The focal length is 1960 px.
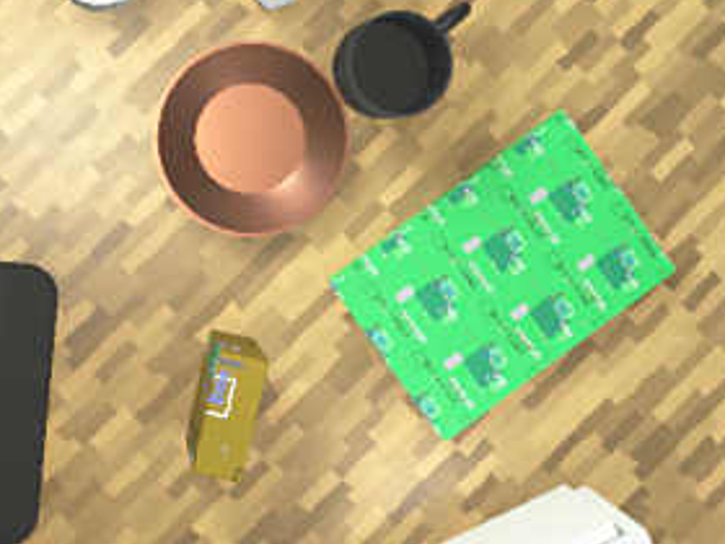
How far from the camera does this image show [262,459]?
1.549 metres

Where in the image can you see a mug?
(397, 63)

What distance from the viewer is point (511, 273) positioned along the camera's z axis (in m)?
1.545

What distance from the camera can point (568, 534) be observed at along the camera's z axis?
4.688ft

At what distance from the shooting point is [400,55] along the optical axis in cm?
153.7

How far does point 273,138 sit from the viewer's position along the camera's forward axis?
152.9 centimetres

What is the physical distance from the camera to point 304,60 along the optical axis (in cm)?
150.8
